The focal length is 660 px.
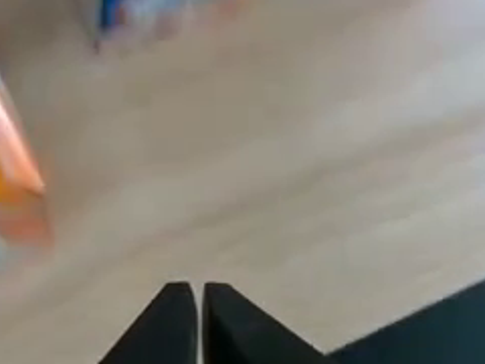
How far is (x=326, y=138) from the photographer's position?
274 millimetres

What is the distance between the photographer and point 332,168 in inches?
10.72

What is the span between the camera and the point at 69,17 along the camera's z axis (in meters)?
0.257

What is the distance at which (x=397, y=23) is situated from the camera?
0.292 metres

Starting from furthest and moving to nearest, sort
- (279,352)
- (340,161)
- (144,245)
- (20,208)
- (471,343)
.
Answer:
(471,343)
(340,161)
(144,245)
(20,208)
(279,352)

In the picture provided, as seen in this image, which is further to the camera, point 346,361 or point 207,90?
point 346,361

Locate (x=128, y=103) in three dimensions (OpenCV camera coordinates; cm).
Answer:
(-4.5, -3.1, 25.6)

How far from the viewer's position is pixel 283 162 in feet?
0.878

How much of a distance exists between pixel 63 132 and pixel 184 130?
0.156ft

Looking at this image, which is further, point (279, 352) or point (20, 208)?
point (20, 208)

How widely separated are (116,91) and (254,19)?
0.214ft

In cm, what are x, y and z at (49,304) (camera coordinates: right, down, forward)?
(-7.2, 4.5, 23.4)

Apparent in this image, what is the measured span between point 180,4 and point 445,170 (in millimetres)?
129

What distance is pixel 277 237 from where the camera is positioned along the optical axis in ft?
0.856

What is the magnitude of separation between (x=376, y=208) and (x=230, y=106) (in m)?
0.072

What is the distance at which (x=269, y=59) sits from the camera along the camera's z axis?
0.275 m

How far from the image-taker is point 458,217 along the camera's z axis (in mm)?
281

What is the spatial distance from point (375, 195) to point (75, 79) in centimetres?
12.8

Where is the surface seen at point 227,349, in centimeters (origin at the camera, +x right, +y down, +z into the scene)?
(-0.2, 2.1, 8.3)

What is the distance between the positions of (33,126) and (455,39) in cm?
18.2

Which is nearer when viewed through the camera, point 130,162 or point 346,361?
point 130,162

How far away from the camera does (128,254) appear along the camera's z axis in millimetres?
245

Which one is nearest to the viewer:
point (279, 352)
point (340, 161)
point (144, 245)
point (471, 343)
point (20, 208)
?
point (279, 352)
